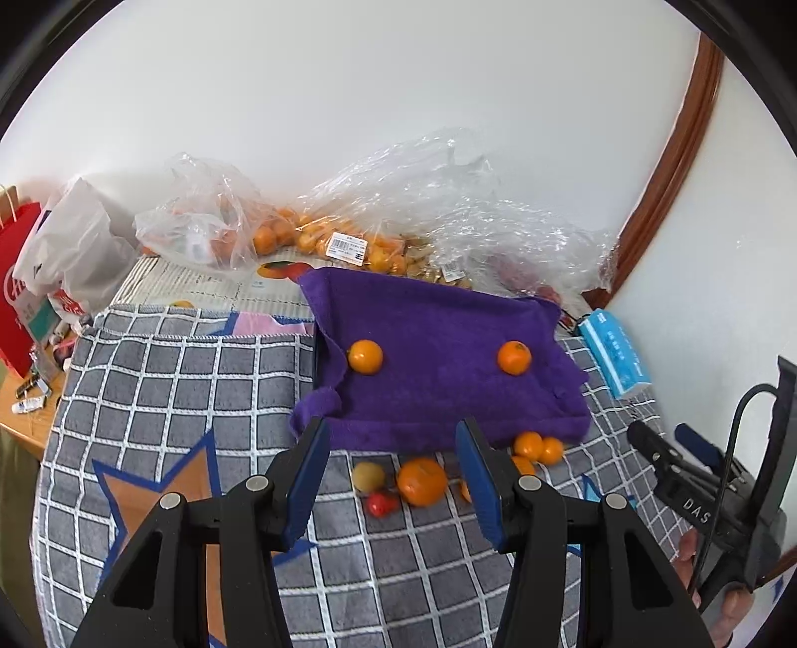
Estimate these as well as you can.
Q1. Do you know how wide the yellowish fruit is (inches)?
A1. 1.1 in

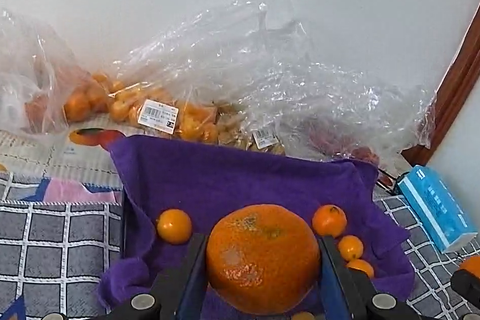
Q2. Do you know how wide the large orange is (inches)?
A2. 1.6 in

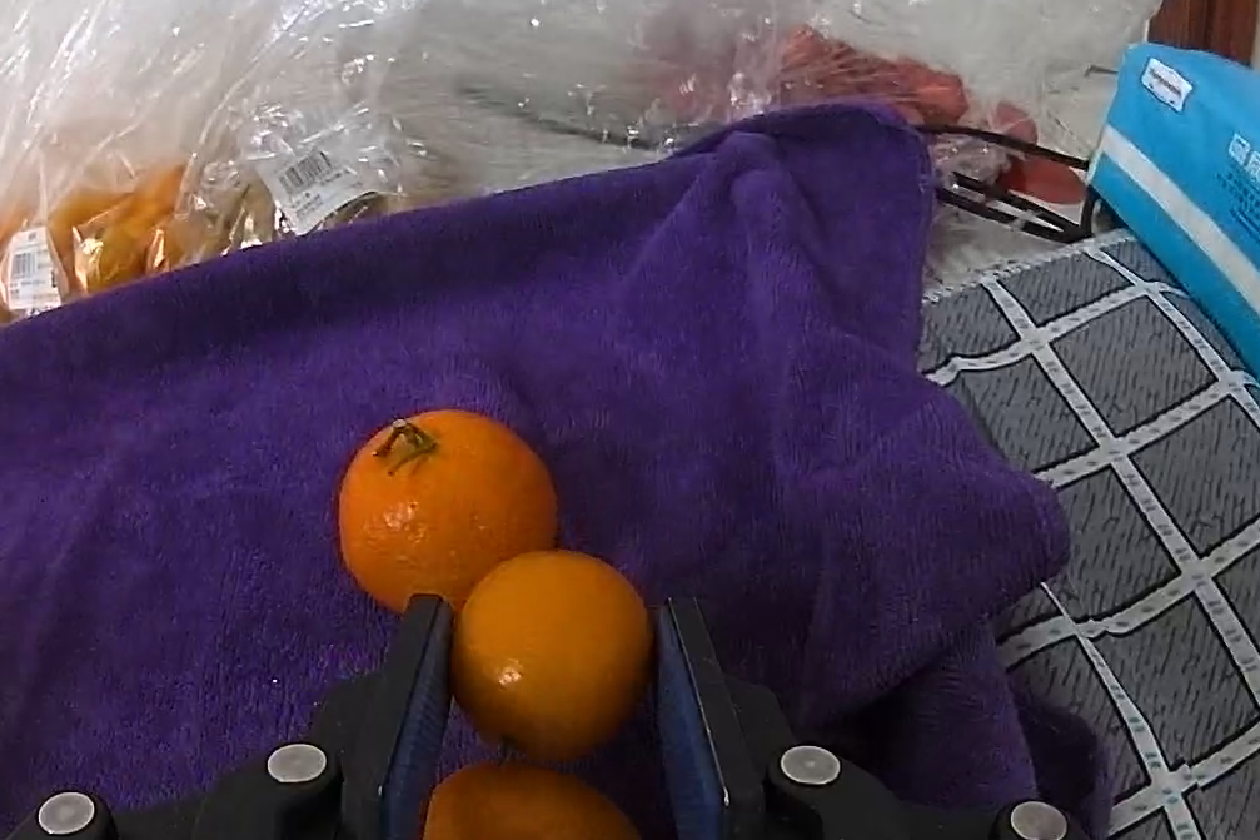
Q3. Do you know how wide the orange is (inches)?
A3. 1.1 in

